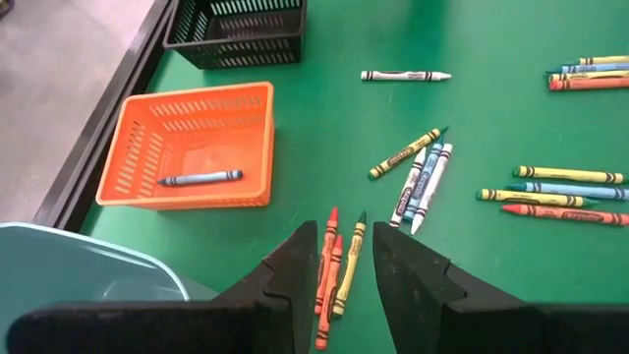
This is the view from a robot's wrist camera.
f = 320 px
- Report the depth value at the spot at pixel (415, 140). [cm] Answer in JSON.
- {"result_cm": 31.1}
- How far is the spot at pixel (14, 129) away from the spot at pixel (335, 41)? [cm] Answer in JSON.
- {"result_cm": 205.6}
- What's the range from the camera to the spot at pixel (80, 103)? [cm] Answer in JSON.
- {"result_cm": 165.4}
- Does the spot at pixel (335, 41) sit beyond the 20 centimeters mark from the camera? Answer in JSON.
- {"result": true}
- Can you tell if the spot at pixel (540, 220) is closer to the camera than the spot at pixel (173, 47)? Answer in JSON.
- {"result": true}
- Camera-wise, the spot at pixel (513, 108) or the spot at pixel (14, 129), which is closer? Answer in JSON.
- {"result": "spot at pixel (513, 108)"}
